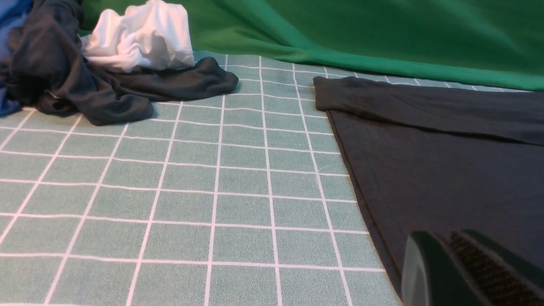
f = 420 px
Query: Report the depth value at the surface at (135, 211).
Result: It's about 13.2 in away.
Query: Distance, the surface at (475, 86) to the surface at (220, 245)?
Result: Roughly 21.0 in in a straight line.
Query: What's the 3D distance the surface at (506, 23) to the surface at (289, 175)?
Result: The distance is about 18.4 in.
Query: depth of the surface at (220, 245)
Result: It's 12.4 in away.
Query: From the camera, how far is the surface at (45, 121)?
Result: The surface at (45, 121) sits about 16.5 in away.
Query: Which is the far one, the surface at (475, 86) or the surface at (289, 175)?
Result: I'd go with the surface at (475, 86).
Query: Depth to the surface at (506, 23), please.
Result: It's roughly 25.2 in from the lens.
